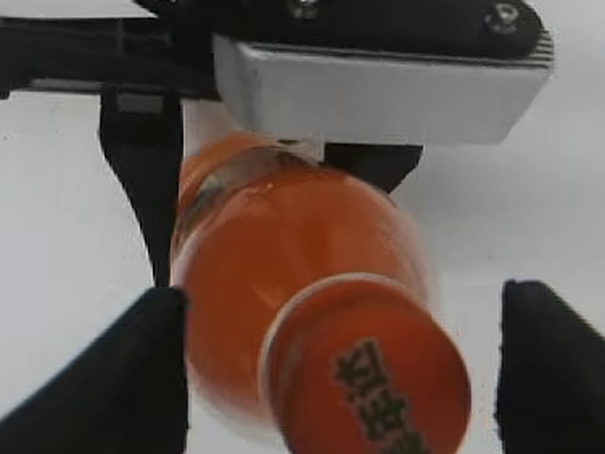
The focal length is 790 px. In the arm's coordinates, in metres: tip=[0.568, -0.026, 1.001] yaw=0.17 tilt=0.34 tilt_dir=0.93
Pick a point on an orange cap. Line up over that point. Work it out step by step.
Orange cap: at (378, 409)
Going straight down, the gripper lands at: (350, 345)
Offset right in the picture ~ 0.002 m
Offset up in the picture ~ -0.006 m
Picture right, in the arm's axes = (cos(yaw), sin(yaw)) = (cos(0.17), sin(0.17)) = (0.986, 0.169)
Picture up, in the arm's axes = (-sin(yaw), cos(yaw)) = (-0.169, 0.986)
Move = offset right * picture right + offset up * picture up = 0.002 * (0.986, 0.169) + (-0.006) * (-0.169, 0.986) = (0.003, -0.006) m
New position = tip + move = (0.568, -0.026) + (0.003, -0.006) = (0.571, -0.032) m
Distance to move = sqrt(0.003**2 + (-0.006)**2) = 0.007 m
Already lined up (within 0.02 m)? 0.007 < 0.02, so yes
